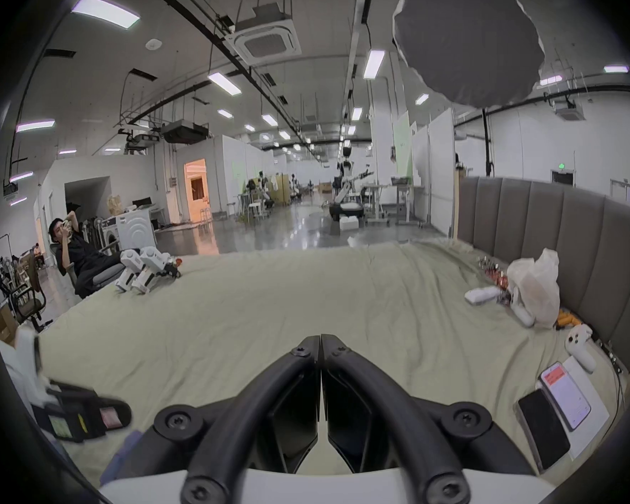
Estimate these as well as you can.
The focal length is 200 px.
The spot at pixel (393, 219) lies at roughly 3.872 meters from the camera.
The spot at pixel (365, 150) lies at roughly 6.354 meters from the camera.
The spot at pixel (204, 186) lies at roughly 6.450 meters from the camera.
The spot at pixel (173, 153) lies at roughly 5.837 meters from the camera.
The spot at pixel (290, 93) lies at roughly 5.788 meters from the camera.
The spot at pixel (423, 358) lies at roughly 0.322 meters from the camera.
